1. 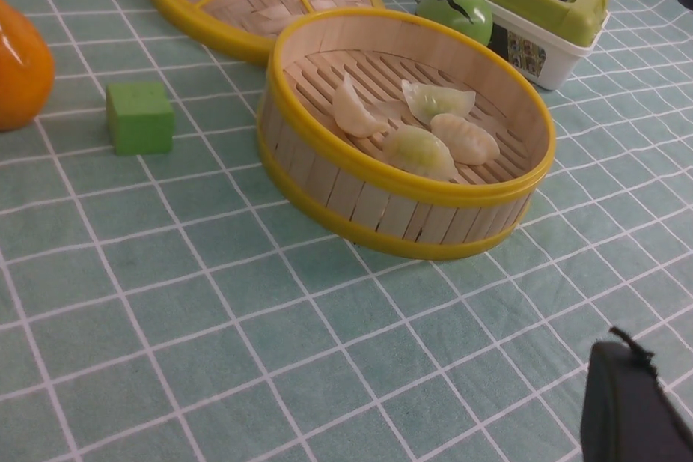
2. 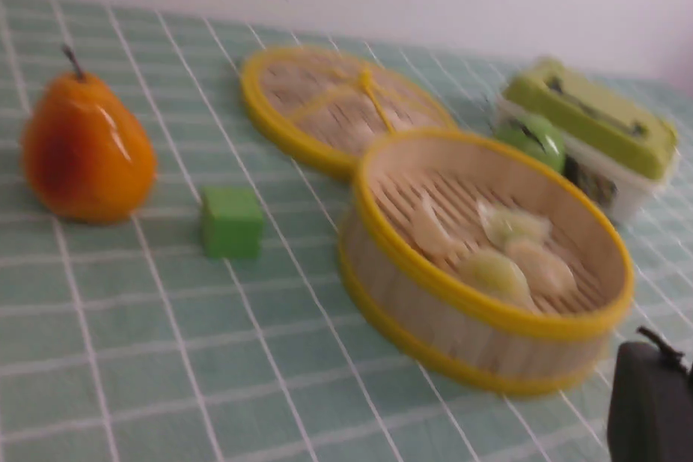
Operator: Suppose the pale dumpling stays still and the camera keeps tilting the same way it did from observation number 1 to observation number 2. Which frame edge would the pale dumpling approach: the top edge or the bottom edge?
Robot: the bottom edge
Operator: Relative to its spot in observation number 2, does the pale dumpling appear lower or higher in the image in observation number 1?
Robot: higher
